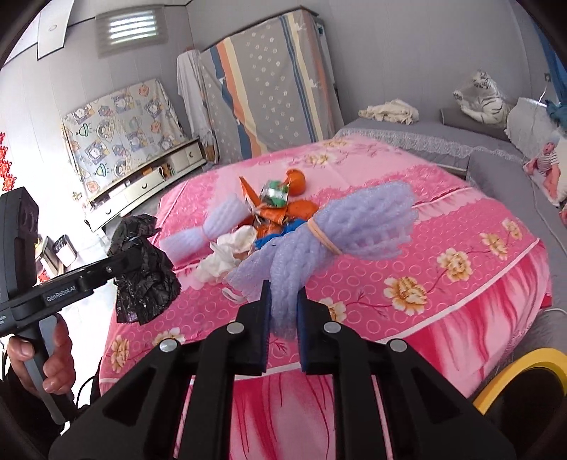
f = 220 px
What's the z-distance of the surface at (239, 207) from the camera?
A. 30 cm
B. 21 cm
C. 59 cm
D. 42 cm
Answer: A
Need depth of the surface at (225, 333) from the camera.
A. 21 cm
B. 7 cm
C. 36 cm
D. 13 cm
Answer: B
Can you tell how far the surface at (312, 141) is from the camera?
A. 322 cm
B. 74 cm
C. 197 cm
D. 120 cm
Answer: C
